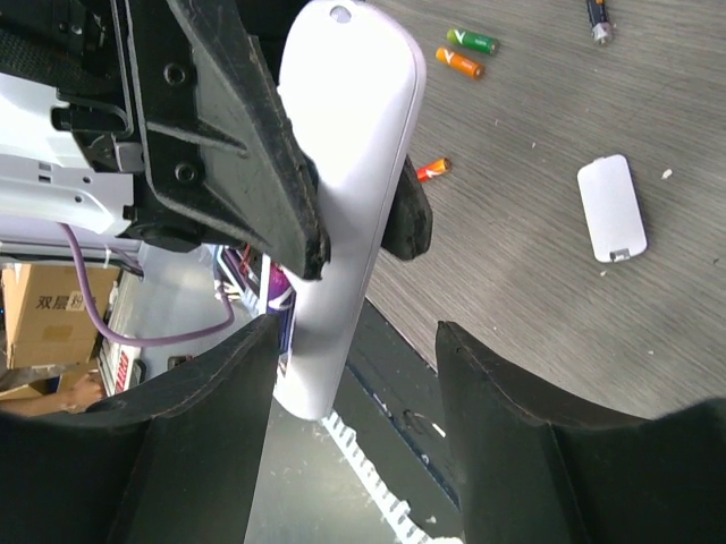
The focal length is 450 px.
How far should the end effector advance along its axis to be level with the flat white back cover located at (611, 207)?
About 10.7 cm

Check whether the flat white back cover lies right of the TCP. (yes/no)
Yes

